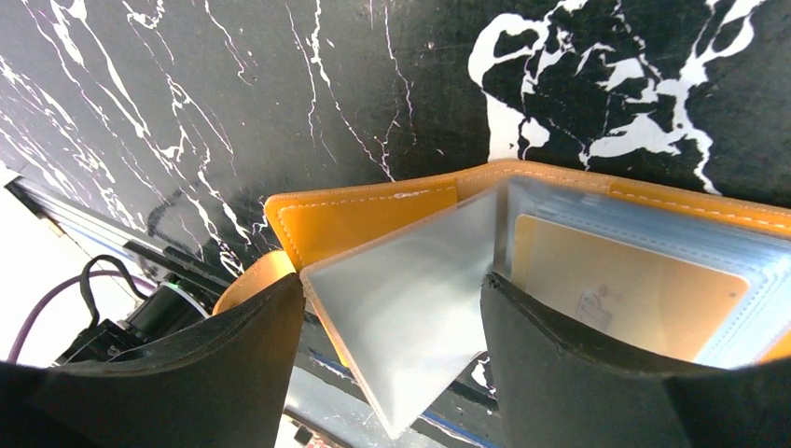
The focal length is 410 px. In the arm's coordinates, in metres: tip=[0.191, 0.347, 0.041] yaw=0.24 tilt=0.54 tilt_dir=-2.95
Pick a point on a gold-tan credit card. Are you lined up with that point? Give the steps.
Gold-tan credit card: pixel (626, 290)
Spot straight below the gripper: (391, 279)
Error right in the picture: about 0.069 m
Error up in the picture: about 0.027 m (measured parallel to the ground, though from here the point appears below the landing spot)
Picture right, in the arm's axes = (cos(yaw), sin(yaw)) = (cos(0.24), sin(0.24)) = (0.971, 0.238)
Picture up, in the arm's axes = (-sin(yaw), cos(yaw)) = (-0.238, 0.971)
Move = error right * picture right + error up * picture up = 0.069 * (0.971, 0.238) + 0.027 * (-0.238, 0.971) = (0.061, 0.043) m
Goal = tip + move = (0.191, 0.347) + (0.061, 0.043) = (0.252, 0.390) m
Distance to move = sqrt(0.061^2 + 0.043^2) = 0.075 m
Lined up (within 0.02 m)? 0.075 >= 0.02, so no
